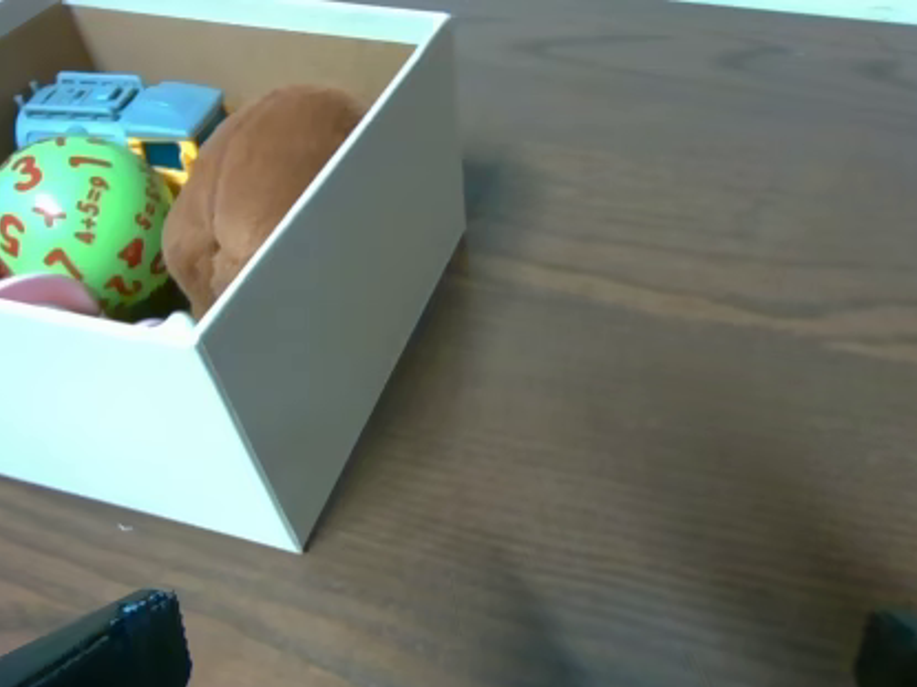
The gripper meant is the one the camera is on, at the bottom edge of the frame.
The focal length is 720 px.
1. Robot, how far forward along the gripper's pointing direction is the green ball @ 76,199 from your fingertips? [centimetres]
In the pointing direction, the distance still to close between the jaws and the green ball @ 76,199 is 18.8 centimetres.
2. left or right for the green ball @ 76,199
In this image, the green ball @ 76,199 sits on the gripper's left.
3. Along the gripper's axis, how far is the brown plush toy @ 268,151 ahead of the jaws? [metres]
For the fingertips to be even with the brown plush toy @ 268,151, the arm must advance 0.186 metres.
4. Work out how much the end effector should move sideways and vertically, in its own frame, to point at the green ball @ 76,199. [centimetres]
Aligning the claw with the green ball @ 76,199 in the gripper frame takes 15.9 centimetres left and 2.9 centimetres up.
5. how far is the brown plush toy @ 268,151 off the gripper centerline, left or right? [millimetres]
The side-to-side move that centers the gripper on the brown plush toy @ 268,151 is 86 millimetres left.
